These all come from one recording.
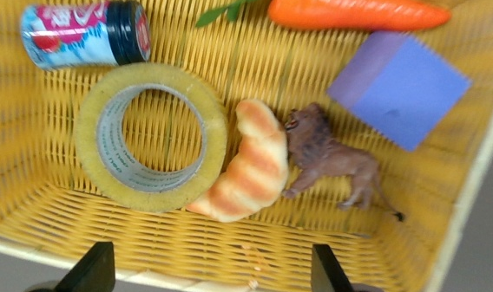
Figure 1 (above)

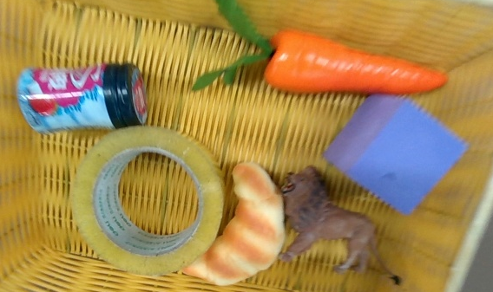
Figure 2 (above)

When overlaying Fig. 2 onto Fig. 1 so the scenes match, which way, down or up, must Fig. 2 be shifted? up
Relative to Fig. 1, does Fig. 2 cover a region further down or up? up
